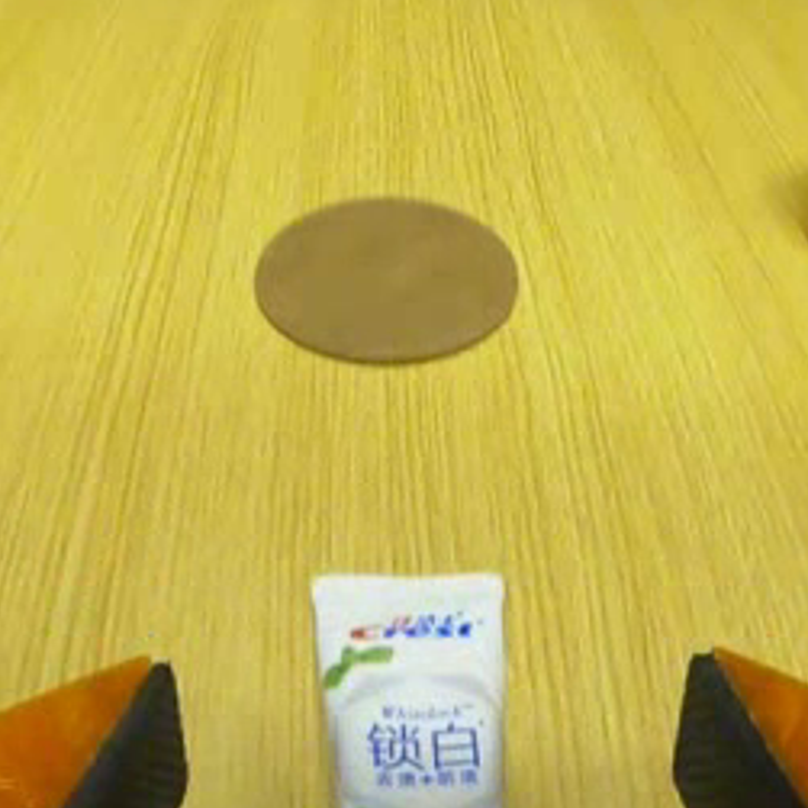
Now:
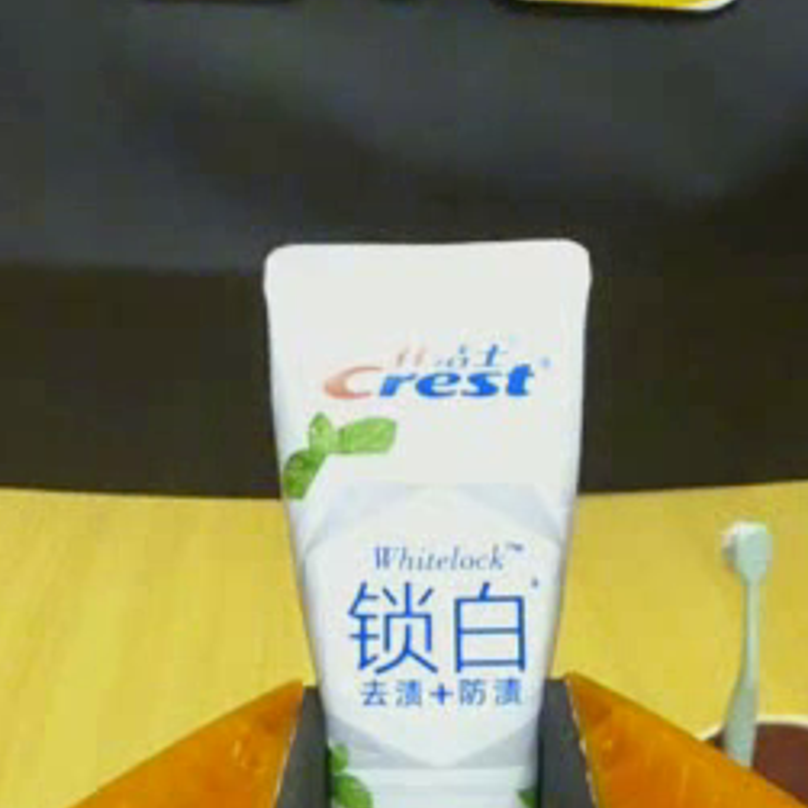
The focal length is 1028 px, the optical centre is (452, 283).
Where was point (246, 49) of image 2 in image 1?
out of view
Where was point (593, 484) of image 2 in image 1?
out of view
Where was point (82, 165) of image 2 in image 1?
out of view
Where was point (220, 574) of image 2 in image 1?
out of view
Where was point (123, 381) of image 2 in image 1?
out of view
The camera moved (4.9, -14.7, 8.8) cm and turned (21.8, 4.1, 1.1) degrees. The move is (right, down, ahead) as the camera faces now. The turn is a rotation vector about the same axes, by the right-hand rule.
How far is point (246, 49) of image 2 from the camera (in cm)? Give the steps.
Match in image 1: out of view, so can't triangulate
Depth by eye ≈ 51.4 cm
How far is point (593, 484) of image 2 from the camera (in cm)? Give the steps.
Match in image 1: out of view, so can't triangulate
Depth by eye ≈ 62.7 cm
